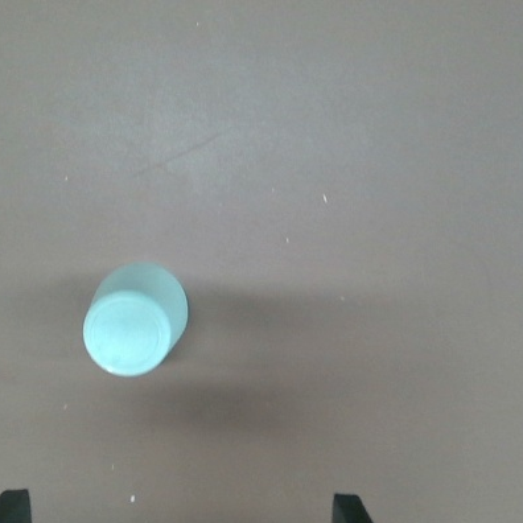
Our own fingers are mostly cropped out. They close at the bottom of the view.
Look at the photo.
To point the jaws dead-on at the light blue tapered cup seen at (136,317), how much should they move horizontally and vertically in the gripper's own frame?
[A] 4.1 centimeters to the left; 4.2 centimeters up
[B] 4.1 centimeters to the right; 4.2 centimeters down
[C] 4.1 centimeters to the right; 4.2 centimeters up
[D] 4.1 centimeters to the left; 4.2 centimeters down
A
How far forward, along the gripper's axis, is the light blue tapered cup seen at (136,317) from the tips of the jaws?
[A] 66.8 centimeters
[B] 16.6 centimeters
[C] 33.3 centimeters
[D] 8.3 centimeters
B
